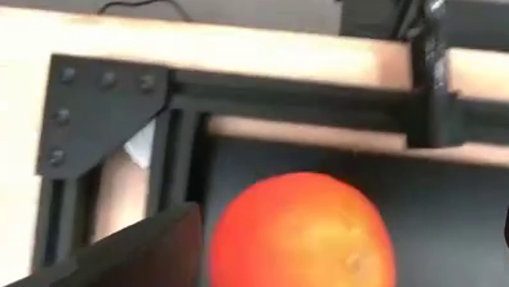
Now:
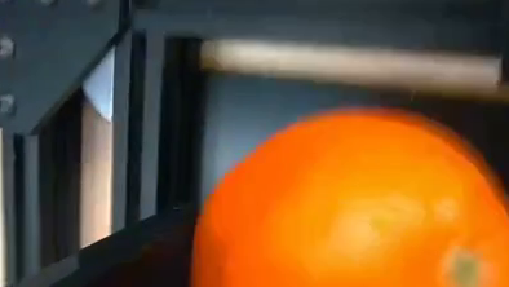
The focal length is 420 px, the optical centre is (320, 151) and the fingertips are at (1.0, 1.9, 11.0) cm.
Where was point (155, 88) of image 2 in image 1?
[186, 146]
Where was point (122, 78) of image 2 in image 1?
[160, 138]
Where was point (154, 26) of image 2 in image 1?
[186, 106]
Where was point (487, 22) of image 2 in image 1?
[396, 115]
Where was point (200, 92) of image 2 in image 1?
[210, 150]
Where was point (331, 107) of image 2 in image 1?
[300, 161]
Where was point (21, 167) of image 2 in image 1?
[58, 205]
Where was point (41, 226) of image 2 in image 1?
[68, 254]
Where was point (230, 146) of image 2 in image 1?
[229, 187]
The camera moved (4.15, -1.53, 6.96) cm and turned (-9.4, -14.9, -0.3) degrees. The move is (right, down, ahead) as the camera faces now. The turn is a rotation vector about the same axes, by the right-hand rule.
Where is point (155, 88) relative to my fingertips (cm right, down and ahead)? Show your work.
Match in image 1: (186, 146)
Lens distortion: small
With the camera's turn undone = (186, 146) rotated by (9.4, 14.9, 0.3) degrees = (299, 77)
Parallax in x = 299 - 155 = 144 px
Pixels from centre = 299 - 320 = -21 px
Depth = (focal length * move right - pixels from centre * move ahead) / parallax = (420 * 4.15 - (-21) * 6.96) / 144 = (1743 - (-146.16)) / 144 = 1889.16 / 144 = 13.1 cm
Right of the camera = (x - centre x) * depth / focal length = (155 - 320) * 13.1 / 420 = -5.1 cm
Down from the camera = (y - centre y) * depth / focal length = (88 - 151) * 13.1 / 420 = -2.0 cm
From the fingertips = (right, down, depth) - fingertips = (-5.1, -2.0, 13.1) - (1.0, 1.9, 11.0) = (-6.1, -3.9, 2.1) cm
Would the fingertips close on that exact spot? no
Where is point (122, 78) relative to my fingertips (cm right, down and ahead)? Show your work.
Match in image 1: (160, 138)
Lens distortion: small
With the camera's turn undone = (160, 138) rotated by (9.4, 14.9, 0.3) degrees = (275, 70)
Parallax in x = 275 - 122 = 153 px
Pixels from centre = 275 - 320 = -45 px
Depth = (focal length * move right - pixels from centre * move ahead) / parallax = (420 * 4.15 - (-45) * 6.96) / 153 = (1743 - (-313.2)) / 153 = 2056.2 / 153 = 13.4 cm
Right of the camera = (x - centre x) * depth / focal length = (122 - 320) * 13.4 / 420 = -6.3 cm
Down from the camera = (y - centre y) * depth / focal length = (78 - 151) * 13.4 / 420 = -2.3 cm
From the fingertips = (right, down, depth) - fingertips = (-6.3, -2.3, 13.4) - (1.0, 1.9, 11.0) = (-7.3, -4.2, 2.4) cm
Would the fingertips close on that exact spot? no
